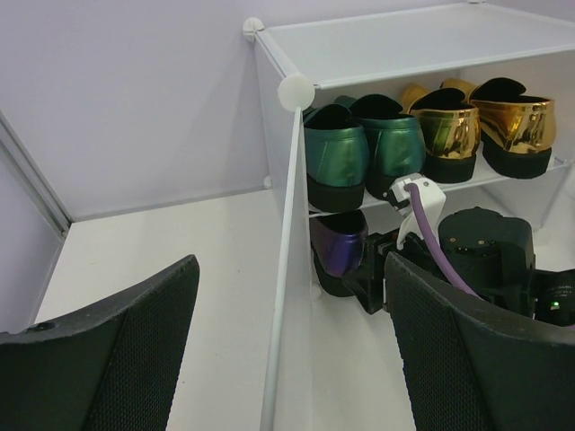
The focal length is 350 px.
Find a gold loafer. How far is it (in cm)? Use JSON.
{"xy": [517, 121], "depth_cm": 45.7}
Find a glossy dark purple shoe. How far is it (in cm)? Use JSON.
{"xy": [338, 235], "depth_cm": 48.1}
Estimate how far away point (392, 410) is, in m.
0.42
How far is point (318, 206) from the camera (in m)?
0.46
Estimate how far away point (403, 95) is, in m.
0.58
